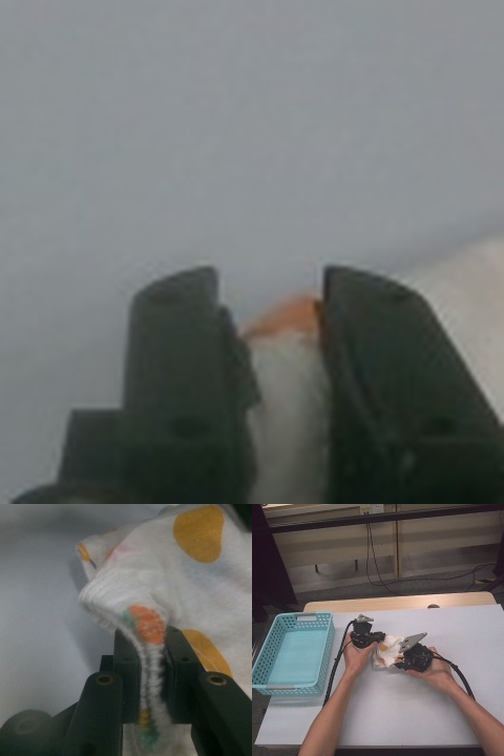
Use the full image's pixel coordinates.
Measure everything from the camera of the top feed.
The range offset of the surface at (1, 382) beyond the surface at (425, 402) is 0.05 meters.
The depth of the surface at (454, 292) is 0.13 meters.
The direct distance between the surface at (187, 344) and the surface at (68, 40) works out to 0.09 meters.
In the real scene, the surface at (454, 292) and the surface at (1, 382) are separated by 0.06 meters, point to point.
The depth of the surface at (187, 344) is 0.09 meters.
In the real scene, the surface at (425, 402) and the surface at (444, 268) are separated by 0.06 meters, point to point.
Along the camera's viewing axis, the surface at (101, 92) is 0.17 meters out.
